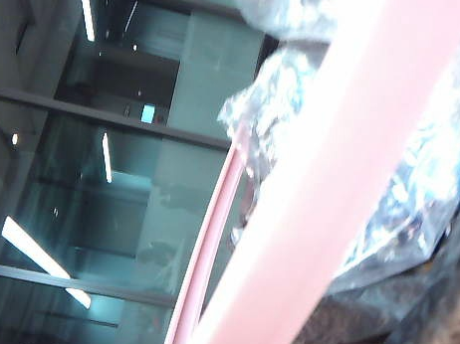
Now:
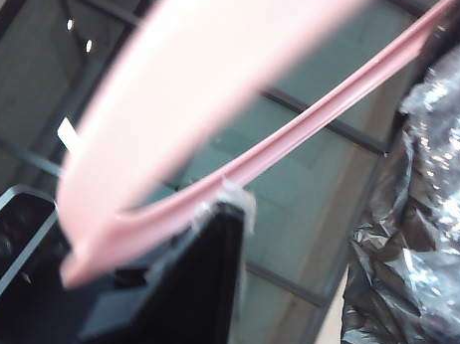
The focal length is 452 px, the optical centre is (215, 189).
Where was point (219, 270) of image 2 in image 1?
moved
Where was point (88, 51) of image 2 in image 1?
[15, 144]
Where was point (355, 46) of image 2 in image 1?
hidden
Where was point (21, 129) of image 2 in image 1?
out of view
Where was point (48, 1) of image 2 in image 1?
out of view
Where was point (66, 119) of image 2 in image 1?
[8, 218]
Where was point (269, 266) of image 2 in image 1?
hidden
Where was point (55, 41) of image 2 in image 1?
out of view
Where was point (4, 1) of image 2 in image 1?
out of view
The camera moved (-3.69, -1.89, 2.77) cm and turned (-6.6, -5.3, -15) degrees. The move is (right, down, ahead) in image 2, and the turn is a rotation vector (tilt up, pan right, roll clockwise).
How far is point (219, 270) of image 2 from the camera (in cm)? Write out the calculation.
Same point in image 1: it moved, so can't triangulate
Estimated depth ≈ 13.0 cm
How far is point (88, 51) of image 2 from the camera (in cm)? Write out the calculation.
Same point in image 1: (15, 144)
Lens distortion: small
Corrected for the turn = (15, 144) rotated by (6.6, 5.3, 15) degrees = (83, 49)
Parallax in x = 83 - 88 = -5 px, too small to triangulate
Estimated depth ≈ 346.6 cm
